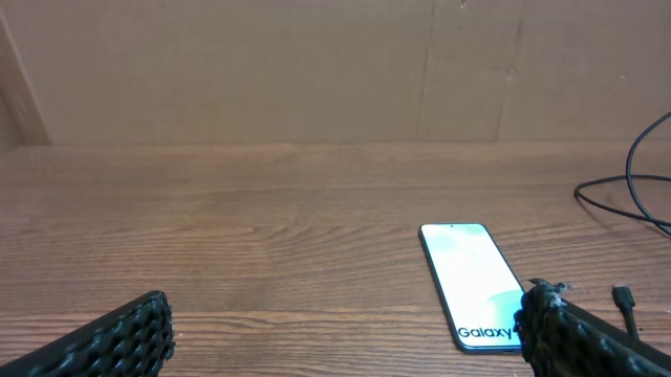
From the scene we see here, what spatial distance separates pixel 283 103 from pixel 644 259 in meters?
0.523

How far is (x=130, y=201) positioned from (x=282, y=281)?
0.262m

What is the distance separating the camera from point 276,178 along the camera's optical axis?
1.641 feet

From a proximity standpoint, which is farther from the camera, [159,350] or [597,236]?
[597,236]

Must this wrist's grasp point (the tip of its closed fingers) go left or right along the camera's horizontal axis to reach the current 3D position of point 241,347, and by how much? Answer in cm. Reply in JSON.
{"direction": "left", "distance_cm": 7.4}

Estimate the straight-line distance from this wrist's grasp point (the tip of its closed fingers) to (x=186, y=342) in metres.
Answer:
0.228

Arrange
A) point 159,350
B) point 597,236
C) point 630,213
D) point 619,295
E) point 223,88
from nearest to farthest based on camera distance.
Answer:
1. point 159,350
2. point 619,295
3. point 597,236
4. point 630,213
5. point 223,88

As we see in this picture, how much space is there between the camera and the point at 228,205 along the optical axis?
1.441 feet

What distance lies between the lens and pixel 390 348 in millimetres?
265

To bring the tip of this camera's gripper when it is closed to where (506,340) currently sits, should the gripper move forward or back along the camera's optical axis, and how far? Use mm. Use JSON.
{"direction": "forward", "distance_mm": 168}

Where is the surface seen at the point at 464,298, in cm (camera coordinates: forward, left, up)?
(29.7, -11.2, -9.6)

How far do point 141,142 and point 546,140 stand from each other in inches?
29.24

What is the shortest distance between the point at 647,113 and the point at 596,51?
0.561 ft

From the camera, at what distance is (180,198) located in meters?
0.455

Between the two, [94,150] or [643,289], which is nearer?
[643,289]

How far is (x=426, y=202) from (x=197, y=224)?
28.6 centimetres

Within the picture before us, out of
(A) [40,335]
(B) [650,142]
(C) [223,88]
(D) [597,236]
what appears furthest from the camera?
(B) [650,142]

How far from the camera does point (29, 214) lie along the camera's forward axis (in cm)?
42.4

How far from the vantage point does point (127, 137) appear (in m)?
0.609

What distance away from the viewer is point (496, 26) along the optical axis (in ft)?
1.758

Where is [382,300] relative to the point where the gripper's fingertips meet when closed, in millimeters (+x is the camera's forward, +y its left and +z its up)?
(211, -42, -66)

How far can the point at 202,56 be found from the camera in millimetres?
545

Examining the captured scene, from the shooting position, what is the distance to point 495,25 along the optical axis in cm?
53.6

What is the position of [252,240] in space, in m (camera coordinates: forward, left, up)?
(0.380, 0.094, -0.057)

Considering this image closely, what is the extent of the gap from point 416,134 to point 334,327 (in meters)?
0.425

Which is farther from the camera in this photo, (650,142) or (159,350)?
(650,142)

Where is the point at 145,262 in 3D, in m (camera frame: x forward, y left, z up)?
(0.348, 0.197, -0.075)
